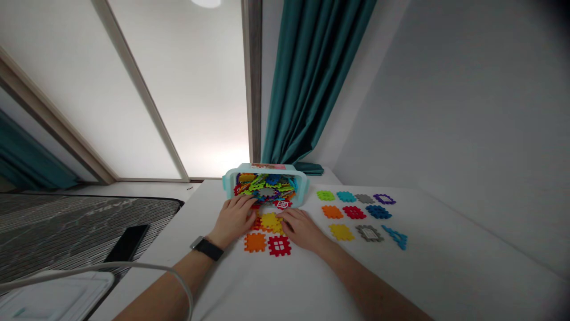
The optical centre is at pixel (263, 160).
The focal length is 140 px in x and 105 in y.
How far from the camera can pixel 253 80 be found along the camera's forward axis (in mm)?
833

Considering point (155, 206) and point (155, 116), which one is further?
point (155, 116)

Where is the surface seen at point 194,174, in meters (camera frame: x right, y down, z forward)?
(-0.802, 0.219, 1.619)

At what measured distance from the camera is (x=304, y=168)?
1129 mm

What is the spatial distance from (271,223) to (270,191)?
0.120m

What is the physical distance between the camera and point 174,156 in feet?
4.527

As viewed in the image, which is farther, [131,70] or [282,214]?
[131,70]

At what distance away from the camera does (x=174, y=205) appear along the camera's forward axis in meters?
0.685

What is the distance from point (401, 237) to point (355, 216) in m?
0.112

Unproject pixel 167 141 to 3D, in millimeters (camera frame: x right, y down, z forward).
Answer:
(-877, -221, 1267)

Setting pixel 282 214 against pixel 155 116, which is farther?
pixel 155 116

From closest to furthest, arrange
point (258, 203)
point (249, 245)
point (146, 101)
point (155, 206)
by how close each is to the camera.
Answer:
point (249, 245)
point (258, 203)
point (155, 206)
point (146, 101)

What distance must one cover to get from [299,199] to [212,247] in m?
0.278

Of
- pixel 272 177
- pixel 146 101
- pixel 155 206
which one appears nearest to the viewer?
pixel 272 177

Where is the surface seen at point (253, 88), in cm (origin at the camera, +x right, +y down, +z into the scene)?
(-5.8, -58.7, 85.6)

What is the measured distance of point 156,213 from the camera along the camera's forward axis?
2.107 feet

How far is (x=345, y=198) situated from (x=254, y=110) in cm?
85.9

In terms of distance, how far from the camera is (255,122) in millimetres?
1013

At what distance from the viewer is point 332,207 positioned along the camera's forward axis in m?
0.462

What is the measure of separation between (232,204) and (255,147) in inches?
32.78

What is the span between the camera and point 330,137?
1.094 metres

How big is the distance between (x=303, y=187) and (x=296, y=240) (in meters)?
0.176

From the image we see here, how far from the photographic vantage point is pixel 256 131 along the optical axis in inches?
41.78
